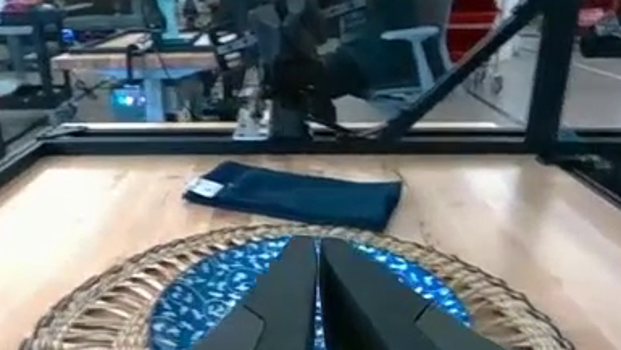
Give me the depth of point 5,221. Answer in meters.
0.544 m.

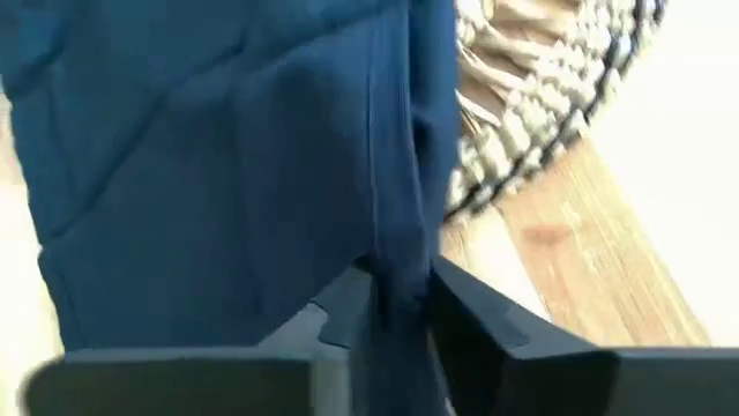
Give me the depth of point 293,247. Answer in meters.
0.140 m.

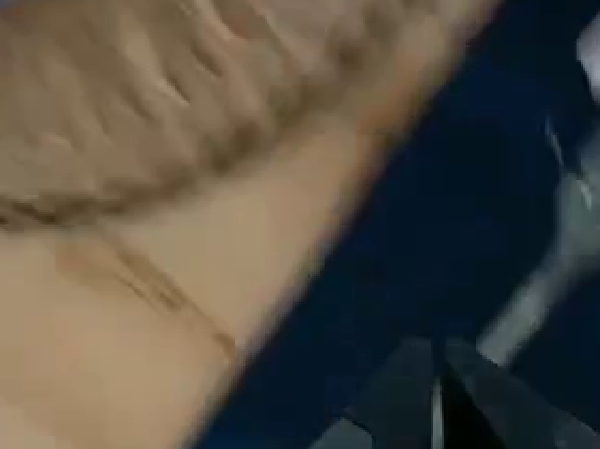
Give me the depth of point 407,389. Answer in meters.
0.079 m.

